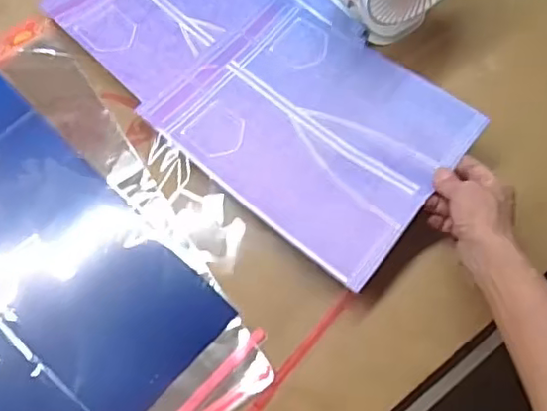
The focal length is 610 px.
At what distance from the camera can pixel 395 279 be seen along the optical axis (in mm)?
578

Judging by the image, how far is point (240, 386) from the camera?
0.546 meters

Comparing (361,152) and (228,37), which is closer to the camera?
(361,152)

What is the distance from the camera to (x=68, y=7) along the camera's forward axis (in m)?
0.653

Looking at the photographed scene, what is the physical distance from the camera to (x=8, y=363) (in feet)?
1.809

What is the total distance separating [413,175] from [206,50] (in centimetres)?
25.7

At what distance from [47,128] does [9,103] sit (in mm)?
43

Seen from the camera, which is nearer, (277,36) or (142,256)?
(142,256)

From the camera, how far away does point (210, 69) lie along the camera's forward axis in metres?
0.638

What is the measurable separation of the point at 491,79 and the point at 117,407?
495 millimetres

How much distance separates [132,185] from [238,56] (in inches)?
6.90

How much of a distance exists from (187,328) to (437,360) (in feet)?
0.737

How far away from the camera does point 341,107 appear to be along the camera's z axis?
619mm

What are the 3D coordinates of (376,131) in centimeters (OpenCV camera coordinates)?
(10.2, -7.4, 60.4)

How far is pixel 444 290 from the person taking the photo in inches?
22.30

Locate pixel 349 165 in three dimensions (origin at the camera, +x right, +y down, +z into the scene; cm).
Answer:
(7.4, -3.9, 59.1)

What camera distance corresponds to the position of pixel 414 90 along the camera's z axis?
612 mm

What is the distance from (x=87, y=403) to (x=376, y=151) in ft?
1.126

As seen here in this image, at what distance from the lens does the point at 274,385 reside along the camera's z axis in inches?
21.59

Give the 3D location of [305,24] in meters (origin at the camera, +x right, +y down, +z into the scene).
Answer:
(0.035, -0.197, 0.655)
